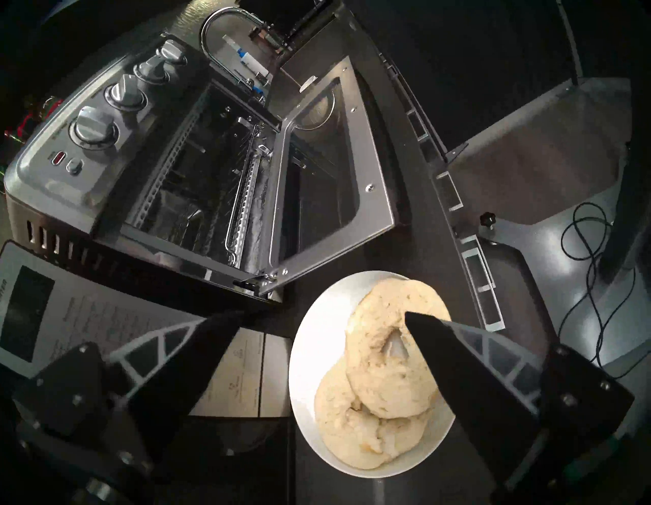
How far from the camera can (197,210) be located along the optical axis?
0.602 metres

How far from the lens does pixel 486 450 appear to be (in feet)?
0.192

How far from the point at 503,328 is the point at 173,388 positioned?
0.316 meters

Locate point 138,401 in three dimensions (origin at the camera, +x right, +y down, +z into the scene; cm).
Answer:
(-4.7, 3.8, 5.3)

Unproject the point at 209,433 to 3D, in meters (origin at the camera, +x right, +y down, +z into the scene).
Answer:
(-0.096, 0.153, 0.183)

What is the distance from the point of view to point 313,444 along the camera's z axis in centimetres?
21.4

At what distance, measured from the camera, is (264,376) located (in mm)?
246

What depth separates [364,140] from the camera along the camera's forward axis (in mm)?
256

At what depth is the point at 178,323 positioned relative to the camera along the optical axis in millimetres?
203

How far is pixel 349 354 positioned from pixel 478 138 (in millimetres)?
1452

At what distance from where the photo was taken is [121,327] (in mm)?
165

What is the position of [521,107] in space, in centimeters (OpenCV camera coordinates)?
(100.1, -72.6, 104.6)

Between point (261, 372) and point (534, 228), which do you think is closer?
point (261, 372)

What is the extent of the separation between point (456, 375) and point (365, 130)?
0.834 feet

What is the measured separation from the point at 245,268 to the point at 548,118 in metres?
1.492

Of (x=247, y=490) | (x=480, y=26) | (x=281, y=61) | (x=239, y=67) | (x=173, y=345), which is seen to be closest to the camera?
(x=173, y=345)

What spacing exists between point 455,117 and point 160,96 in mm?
1271

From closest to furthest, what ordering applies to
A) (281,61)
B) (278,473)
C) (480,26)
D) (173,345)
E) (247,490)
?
(173,345) < (247,490) < (278,473) < (480,26) < (281,61)

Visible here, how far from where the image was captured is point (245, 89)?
1009mm

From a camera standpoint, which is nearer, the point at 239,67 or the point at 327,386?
the point at 327,386

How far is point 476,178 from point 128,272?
135.9cm

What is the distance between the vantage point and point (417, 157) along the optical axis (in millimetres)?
302

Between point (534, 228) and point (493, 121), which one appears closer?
point (534, 228)
